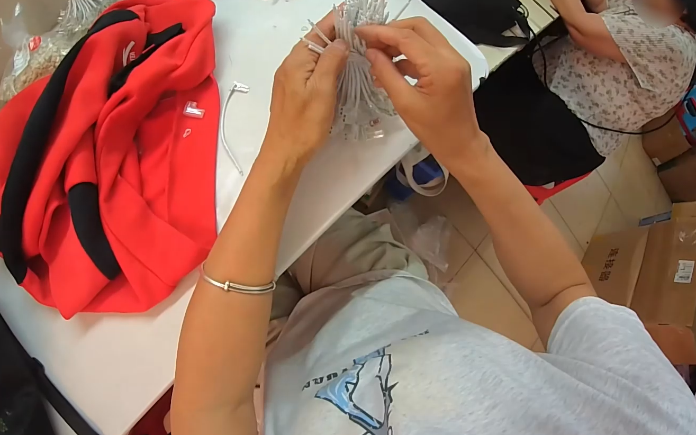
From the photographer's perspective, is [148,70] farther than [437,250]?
No

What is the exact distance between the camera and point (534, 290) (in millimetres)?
297

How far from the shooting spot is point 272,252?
0.25 meters

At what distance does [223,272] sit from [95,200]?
0.539ft

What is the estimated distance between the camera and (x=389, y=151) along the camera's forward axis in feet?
1.11

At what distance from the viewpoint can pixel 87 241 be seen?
23.3cm

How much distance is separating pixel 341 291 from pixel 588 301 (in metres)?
0.36

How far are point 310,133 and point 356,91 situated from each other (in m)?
0.09

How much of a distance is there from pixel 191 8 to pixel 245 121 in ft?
0.58

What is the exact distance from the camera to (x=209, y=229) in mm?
289

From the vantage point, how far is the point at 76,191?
0.24 m

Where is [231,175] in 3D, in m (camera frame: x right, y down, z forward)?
(-0.115, -0.044, 0.307)

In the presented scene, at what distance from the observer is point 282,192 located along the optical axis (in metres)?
0.25

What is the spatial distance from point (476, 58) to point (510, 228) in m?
0.27

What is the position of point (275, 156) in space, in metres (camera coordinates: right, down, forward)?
(-0.055, -0.048, 0.245)

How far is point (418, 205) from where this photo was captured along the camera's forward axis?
1.12 meters

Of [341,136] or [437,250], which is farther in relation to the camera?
[437,250]

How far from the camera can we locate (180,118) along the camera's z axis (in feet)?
0.97

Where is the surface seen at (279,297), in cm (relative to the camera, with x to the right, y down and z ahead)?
(-12.1, 14.1, 55.7)

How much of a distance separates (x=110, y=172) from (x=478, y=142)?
342mm
